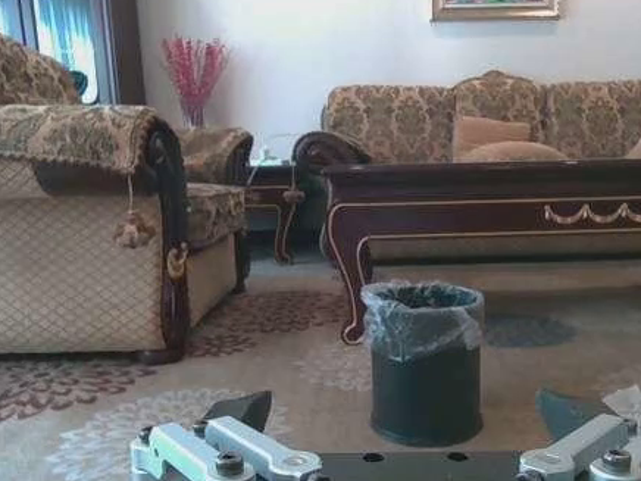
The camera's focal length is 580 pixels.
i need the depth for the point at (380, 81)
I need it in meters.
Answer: 3.70 m
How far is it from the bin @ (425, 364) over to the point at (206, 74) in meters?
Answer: 3.07 m
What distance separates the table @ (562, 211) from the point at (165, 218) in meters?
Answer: 1.10 m
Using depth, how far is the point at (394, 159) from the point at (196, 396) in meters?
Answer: 2.30 m
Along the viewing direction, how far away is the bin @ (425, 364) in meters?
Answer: 1.04 m
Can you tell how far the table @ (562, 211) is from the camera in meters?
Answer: 1.60 m
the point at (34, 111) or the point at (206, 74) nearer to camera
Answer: The point at (34, 111)
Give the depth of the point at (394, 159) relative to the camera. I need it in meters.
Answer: 3.39 m
